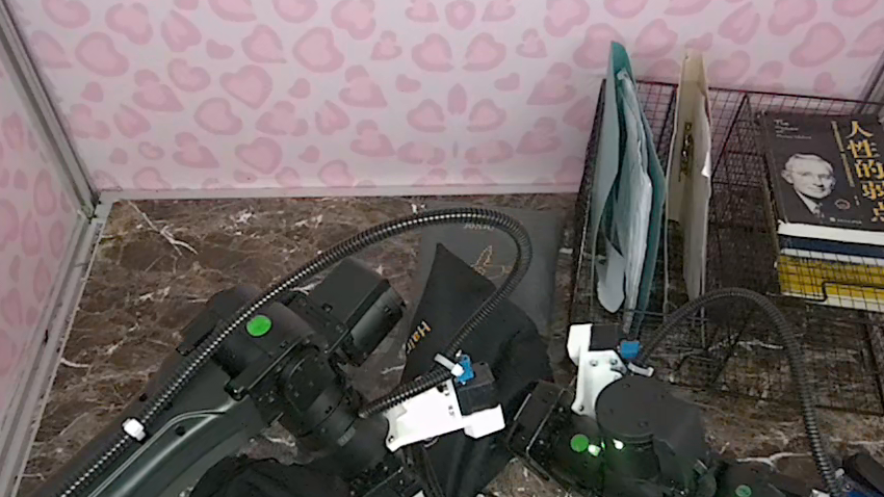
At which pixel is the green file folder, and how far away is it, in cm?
(633, 249), 92.0 cm
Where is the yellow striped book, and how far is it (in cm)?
(861, 273), 97.5 cm
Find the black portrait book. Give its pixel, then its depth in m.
(834, 174), 0.941 m
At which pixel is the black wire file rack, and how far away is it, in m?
(777, 218), 0.893 m
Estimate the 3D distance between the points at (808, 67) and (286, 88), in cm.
74.6
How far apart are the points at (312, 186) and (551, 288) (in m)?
0.43
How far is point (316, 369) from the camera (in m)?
0.51
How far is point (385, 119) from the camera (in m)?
1.17
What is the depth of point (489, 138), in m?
1.20
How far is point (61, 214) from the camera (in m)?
1.23
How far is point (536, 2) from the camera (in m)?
1.03
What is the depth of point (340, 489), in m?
0.60
